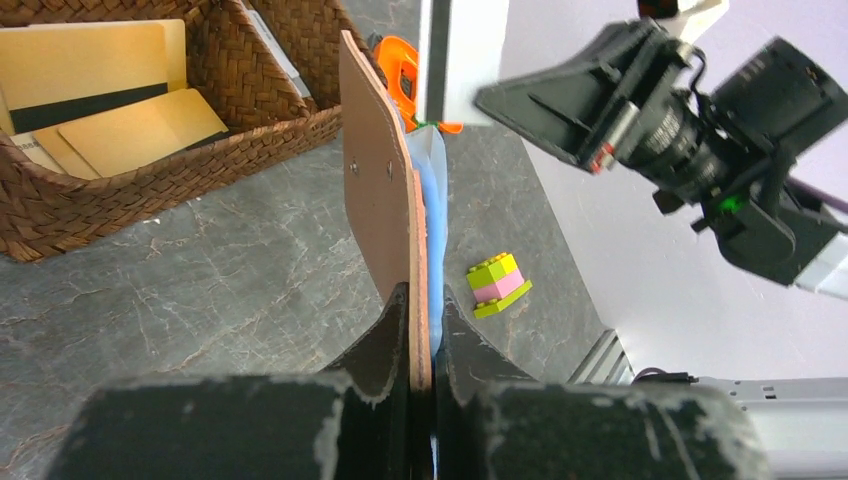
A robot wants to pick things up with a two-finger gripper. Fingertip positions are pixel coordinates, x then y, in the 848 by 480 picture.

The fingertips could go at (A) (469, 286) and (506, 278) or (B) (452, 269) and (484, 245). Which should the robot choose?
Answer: A

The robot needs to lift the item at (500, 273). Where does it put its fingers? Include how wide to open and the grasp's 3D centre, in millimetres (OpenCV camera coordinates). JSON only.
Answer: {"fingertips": [[477, 253], [500, 315]], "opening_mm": 77, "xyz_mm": [67, 50, 501]}

